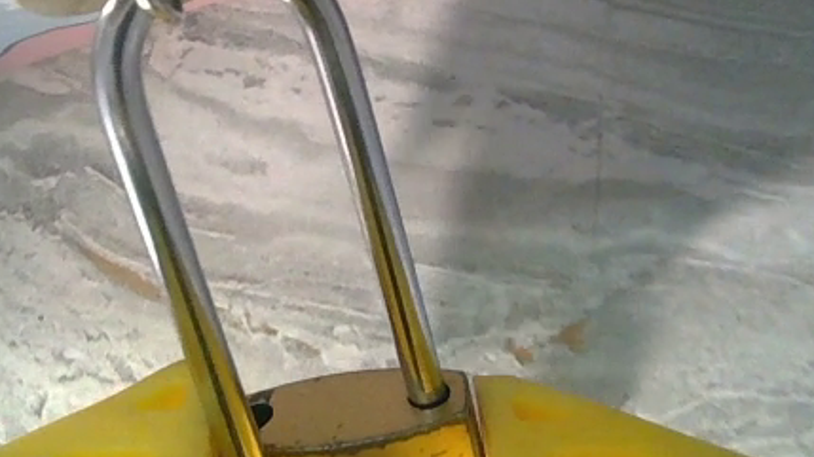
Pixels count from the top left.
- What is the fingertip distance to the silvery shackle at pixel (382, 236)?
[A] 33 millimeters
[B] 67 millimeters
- [A] 33 millimeters
